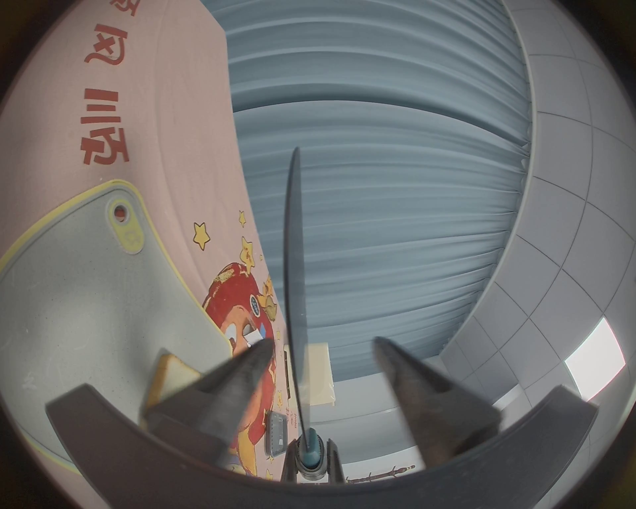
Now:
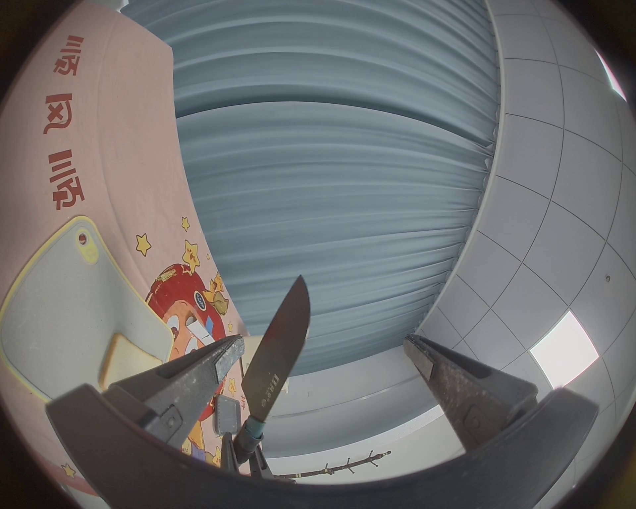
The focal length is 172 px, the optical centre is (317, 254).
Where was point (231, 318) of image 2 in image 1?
[278, 325]
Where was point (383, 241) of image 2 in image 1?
[425, 245]
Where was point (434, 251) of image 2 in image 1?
[474, 256]
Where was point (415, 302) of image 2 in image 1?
[452, 311]
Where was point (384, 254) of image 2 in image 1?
[425, 259]
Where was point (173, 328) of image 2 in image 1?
[231, 339]
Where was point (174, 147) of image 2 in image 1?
[231, 134]
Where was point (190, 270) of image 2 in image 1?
[246, 271]
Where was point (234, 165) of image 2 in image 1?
[278, 165]
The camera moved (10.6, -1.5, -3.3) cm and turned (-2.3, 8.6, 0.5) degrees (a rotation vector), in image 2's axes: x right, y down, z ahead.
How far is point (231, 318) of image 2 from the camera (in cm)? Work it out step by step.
Match in image 1: (278, 325)
Lens distortion: too large to triangulate
Estimated depth: about 57.5 cm
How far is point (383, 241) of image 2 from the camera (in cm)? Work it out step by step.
Match in image 1: (425, 245)
Lens distortion: too large to triangulate
Estimated depth: about 129.6 cm
